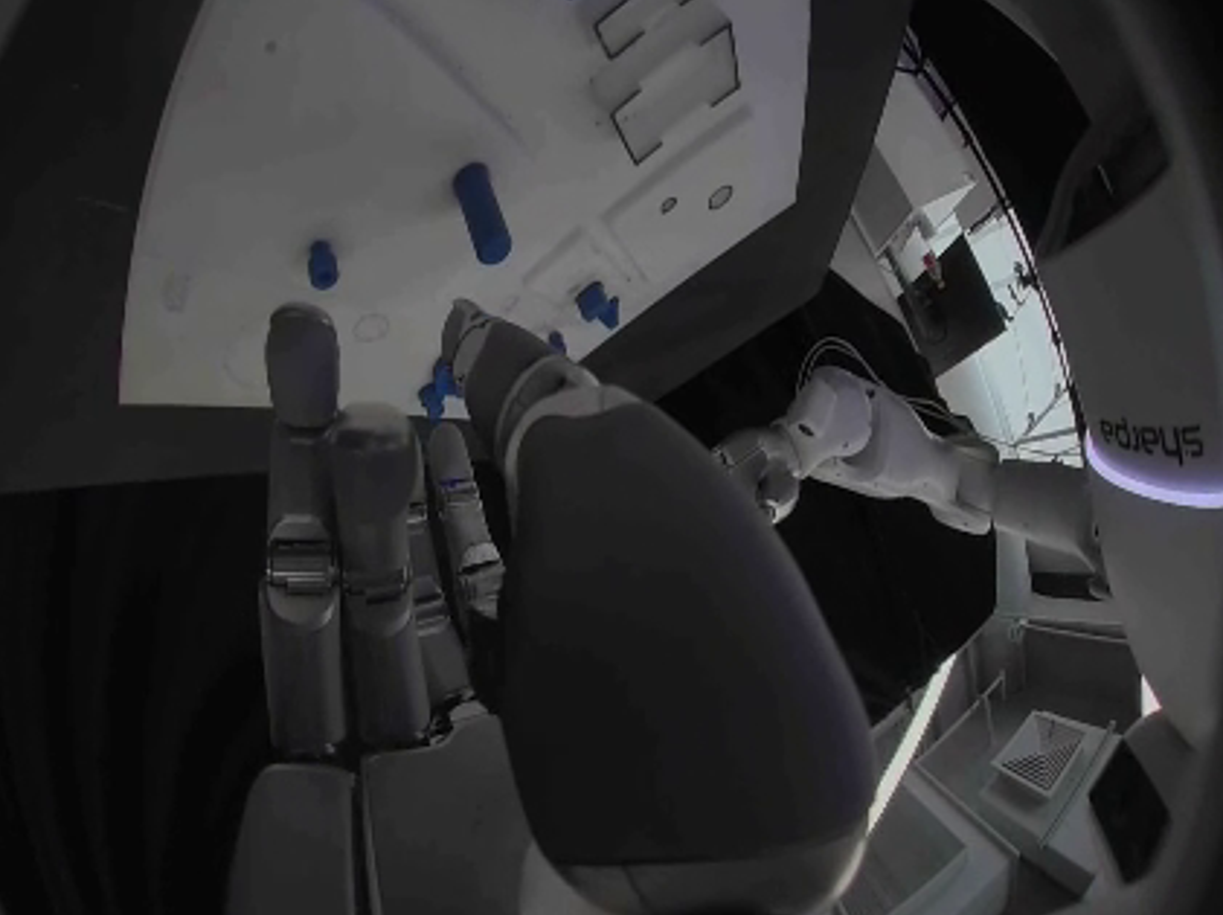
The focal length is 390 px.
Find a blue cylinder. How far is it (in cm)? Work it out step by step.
Pixel: (474, 193)
Opposite edges: (466, 166), (498, 262)
Span in pixels = √((498 − 466)² + (262 − 166)²) = 101 px
True span ≈ 4.0 cm
Distance from the camera = focal length × true span / span in pixels = 390 × 4.0 / 101 = 15.4 cm
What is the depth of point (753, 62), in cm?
15.1
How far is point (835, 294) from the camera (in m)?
1.173
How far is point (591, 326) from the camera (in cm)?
35.1
